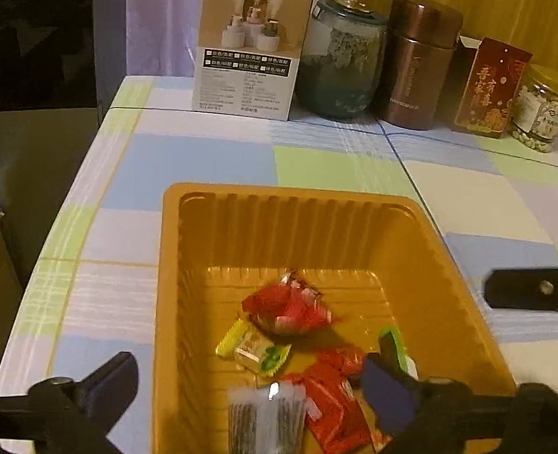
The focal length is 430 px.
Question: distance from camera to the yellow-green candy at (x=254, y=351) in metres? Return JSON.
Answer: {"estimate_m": 0.279}

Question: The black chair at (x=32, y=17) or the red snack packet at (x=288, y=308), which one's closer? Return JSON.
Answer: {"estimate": "red snack packet"}

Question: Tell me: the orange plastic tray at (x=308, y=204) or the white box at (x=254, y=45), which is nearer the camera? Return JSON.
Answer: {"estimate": "orange plastic tray"}

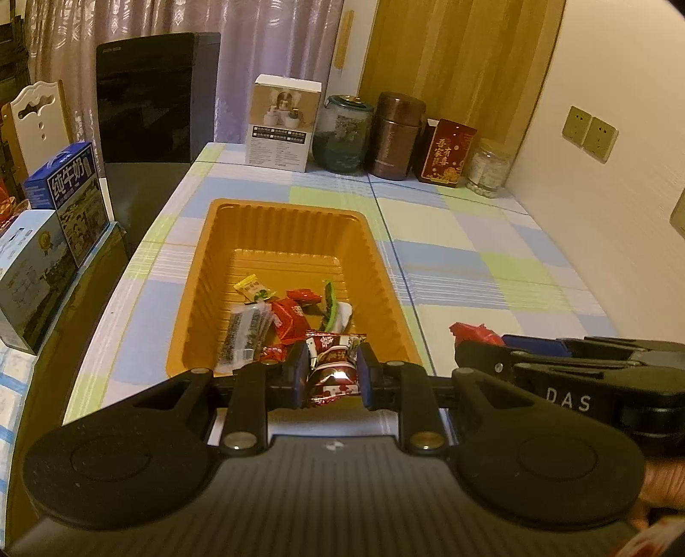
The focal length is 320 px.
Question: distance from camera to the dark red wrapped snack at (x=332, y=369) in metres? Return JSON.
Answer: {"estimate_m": 0.134}

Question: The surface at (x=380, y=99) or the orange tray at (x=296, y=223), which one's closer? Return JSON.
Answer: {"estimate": "orange tray at (x=296, y=223)"}

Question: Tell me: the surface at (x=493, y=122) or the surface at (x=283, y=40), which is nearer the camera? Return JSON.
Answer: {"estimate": "surface at (x=493, y=122)"}

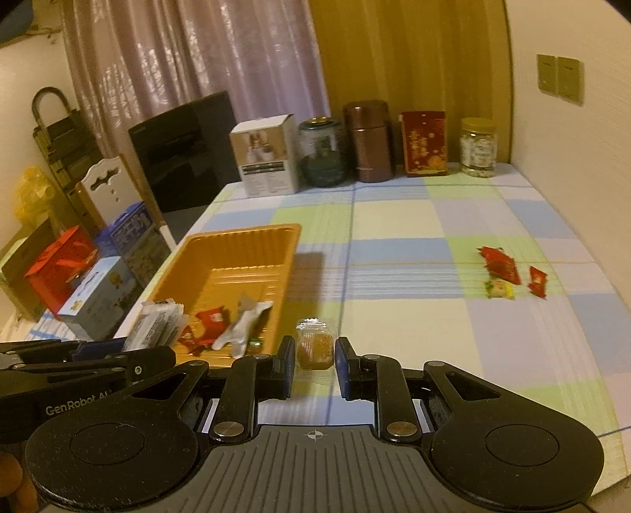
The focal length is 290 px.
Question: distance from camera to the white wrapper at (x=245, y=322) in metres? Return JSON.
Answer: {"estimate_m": 0.381}

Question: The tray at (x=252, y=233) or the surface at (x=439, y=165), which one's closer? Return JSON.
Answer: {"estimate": "tray at (x=252, y=233)"}

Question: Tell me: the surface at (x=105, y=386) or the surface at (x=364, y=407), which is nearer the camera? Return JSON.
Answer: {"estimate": "surface at (x=105, y=386)"}

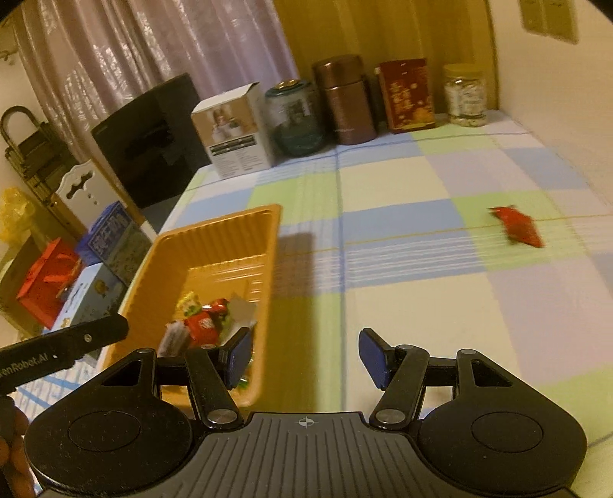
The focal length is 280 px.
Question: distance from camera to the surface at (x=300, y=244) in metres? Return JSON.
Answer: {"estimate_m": 0.417}

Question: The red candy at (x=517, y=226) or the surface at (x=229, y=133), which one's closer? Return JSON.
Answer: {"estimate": "red candy at (x=517, y=226)"}

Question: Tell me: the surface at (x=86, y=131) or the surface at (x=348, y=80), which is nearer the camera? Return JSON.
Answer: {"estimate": "surface at (x=348, y=80)"}

